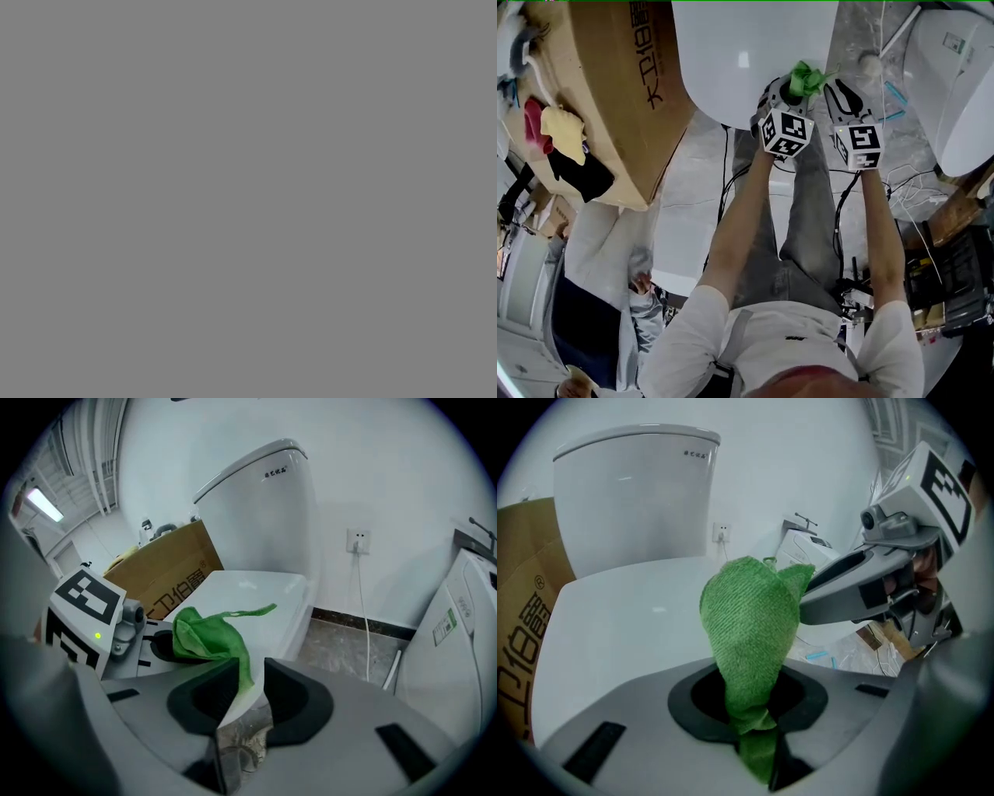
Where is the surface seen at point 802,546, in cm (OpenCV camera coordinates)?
(28.3, -24.9, 51.8)

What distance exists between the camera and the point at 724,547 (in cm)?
54.7

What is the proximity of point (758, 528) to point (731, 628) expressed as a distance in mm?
645

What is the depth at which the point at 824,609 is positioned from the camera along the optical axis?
7.7 centimetres

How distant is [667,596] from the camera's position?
0.533ft

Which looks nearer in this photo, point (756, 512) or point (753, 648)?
point (753, 648)

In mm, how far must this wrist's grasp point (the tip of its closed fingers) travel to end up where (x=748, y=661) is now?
57

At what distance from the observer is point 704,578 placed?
0.210m

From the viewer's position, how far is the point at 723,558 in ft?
1.909

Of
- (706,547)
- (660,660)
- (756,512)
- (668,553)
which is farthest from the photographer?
(756,512)

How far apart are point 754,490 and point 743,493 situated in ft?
0.201

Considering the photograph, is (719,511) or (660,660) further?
(719,511)

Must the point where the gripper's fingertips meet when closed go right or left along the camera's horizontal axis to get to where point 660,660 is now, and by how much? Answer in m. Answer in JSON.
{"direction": "left", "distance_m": 0.103}

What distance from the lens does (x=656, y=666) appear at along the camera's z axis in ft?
0.326

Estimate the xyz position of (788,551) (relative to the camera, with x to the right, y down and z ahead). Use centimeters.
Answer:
(24.0, -25.4, 60.2)

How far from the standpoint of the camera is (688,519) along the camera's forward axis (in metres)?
0.219

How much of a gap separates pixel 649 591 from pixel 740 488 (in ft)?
1.737

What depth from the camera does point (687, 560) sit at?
229mm

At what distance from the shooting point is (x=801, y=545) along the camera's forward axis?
0.522 metres

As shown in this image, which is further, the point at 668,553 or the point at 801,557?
the point at 801,557

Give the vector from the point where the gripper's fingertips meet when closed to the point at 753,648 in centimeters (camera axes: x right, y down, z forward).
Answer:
(-0.4, -2.7, -5.3)

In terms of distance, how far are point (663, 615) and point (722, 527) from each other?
0.475 meters

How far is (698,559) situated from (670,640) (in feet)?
0.593

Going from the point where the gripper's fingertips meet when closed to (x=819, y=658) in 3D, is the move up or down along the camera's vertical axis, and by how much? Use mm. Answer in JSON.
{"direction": "down", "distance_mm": 310}

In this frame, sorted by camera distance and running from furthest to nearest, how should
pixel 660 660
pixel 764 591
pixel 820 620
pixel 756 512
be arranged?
pixel 756 512 > pixel 660 660 > pixel 820 620 > pixel 764 591

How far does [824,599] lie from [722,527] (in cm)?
53.1

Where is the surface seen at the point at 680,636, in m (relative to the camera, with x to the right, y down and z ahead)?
(-0.080, 0.049, 0.132)
